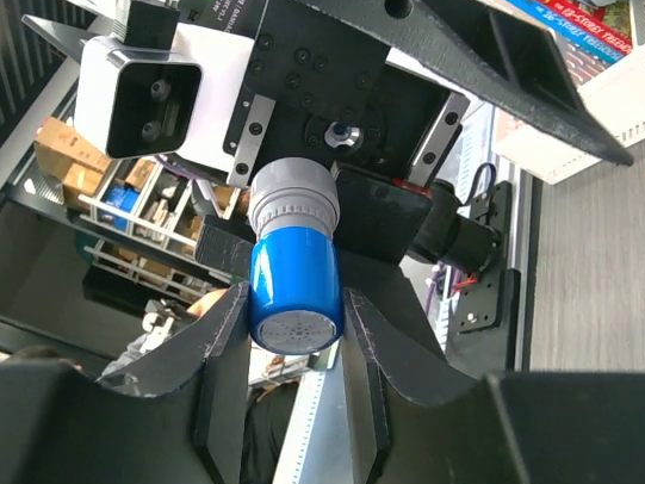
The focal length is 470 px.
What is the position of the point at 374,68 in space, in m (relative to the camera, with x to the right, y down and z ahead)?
(0.021, -0.069, 0.185)

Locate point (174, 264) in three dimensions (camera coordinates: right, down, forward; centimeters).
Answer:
(-106.0, 15.7, 331.1)

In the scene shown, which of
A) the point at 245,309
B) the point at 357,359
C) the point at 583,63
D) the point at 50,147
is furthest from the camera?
the point at 50,147

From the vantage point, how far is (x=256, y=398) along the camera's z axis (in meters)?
1.204

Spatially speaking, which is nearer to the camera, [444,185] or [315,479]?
[444,185]

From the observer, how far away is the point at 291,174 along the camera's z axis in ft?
0.530

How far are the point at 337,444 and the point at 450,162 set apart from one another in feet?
1.587

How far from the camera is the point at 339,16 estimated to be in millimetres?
154

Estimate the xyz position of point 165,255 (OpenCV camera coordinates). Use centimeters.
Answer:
(-112.0, 9.7, 328.3)

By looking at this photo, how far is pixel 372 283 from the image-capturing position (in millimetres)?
213

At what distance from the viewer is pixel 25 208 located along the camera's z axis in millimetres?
3050

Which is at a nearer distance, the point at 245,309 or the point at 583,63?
the point at 245,309

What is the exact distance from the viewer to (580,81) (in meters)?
0.467

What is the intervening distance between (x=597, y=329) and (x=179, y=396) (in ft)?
1.452

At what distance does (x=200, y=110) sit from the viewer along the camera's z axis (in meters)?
0.203

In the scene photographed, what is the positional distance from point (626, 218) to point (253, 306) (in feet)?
1.408

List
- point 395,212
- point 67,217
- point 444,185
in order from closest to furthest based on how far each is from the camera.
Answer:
point 395,212 < point 444,185 < point 67,217

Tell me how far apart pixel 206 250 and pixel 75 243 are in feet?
11.776

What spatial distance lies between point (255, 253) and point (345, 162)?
0.283 ft

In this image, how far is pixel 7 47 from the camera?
2.757 meters

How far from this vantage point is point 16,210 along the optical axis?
3.250 m

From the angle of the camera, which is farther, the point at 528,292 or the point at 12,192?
the point at 12,192

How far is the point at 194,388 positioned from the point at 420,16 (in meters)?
0.130
